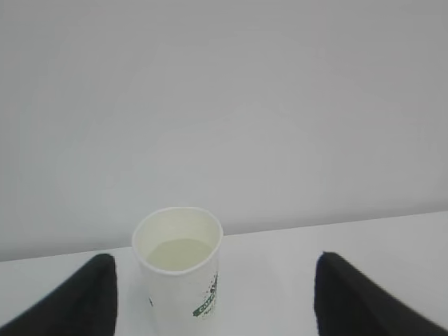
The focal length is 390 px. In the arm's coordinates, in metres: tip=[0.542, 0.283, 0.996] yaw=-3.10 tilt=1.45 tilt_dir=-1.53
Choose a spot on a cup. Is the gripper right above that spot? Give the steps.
Cup: at (177, 275)
Where the gripper would land: below the picture
Error right in the picture ≈ -0.027 m
Error up in the picture ≈ 0.142 m
Picture right, in the arm's axes = (cos(yaw), sin(yaw)) = (cos(-3.10), sin(-3.10)) = (-0.999, -0.042)
Picture up, in the arm's axes = (-sin(yaw), cos(yaw)) = (0.042, -0.999)
Move = error right · picture right + error up · picture up = -0.027 · (-0.999, -0.042) + 0.142 · (0.042, -0.999) = (0.033, -0.141) m
Goal = tip + move = (0.542, 0.283) + (0.033, -0.141) = (0.575, 0.142) m
Distance to move = √(0.033² + (-0.141)²) = 0.145 m
Lined up (within 0.02 m)? 0.145 ≥ 0.02, so no
